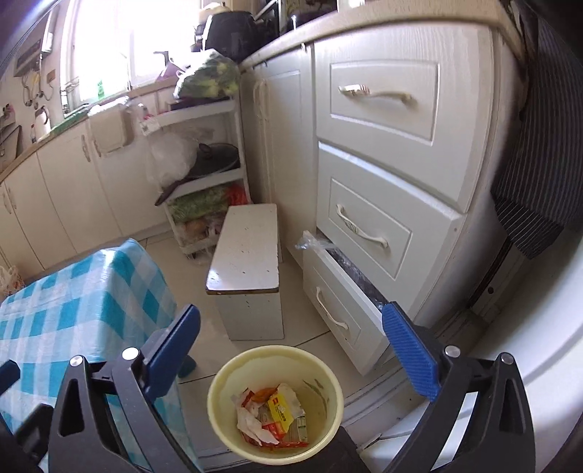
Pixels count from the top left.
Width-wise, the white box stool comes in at 0.169 m.
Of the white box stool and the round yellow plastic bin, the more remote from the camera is the white box stool.
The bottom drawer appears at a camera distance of 0.445 m.
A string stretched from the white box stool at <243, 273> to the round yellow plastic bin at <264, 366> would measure 0.219 m.
